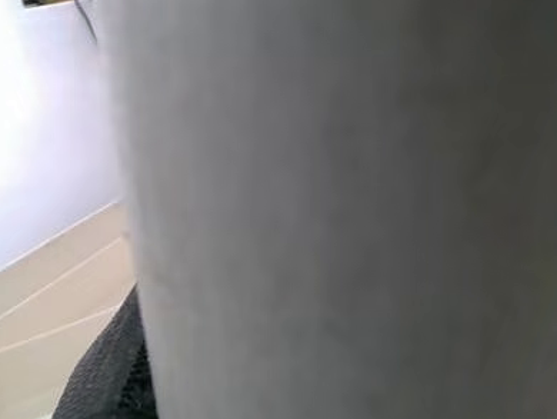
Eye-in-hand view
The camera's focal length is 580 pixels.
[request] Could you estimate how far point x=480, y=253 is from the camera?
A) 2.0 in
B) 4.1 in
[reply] A)
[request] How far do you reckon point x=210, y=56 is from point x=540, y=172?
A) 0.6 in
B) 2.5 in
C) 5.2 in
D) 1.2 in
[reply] D)
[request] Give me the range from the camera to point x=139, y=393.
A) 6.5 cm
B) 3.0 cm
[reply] A)
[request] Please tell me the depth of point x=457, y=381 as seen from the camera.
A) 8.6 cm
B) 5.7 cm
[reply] B)
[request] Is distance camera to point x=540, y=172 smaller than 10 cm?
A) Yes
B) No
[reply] A)
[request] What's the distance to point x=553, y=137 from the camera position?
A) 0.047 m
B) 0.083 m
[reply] A)
